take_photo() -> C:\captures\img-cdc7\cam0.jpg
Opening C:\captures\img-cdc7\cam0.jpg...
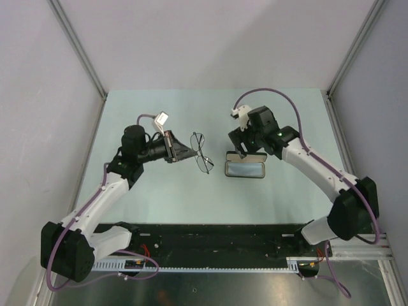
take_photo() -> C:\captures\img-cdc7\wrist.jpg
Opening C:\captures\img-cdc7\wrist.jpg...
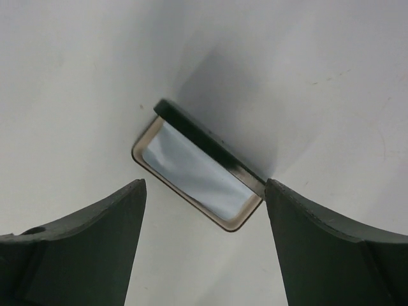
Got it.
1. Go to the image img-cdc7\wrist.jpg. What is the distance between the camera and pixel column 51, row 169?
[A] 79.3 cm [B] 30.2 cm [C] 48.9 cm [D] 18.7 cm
B
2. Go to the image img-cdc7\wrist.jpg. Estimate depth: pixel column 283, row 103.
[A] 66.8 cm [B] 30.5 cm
B
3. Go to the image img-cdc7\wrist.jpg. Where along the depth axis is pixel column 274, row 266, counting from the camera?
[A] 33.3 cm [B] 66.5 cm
A
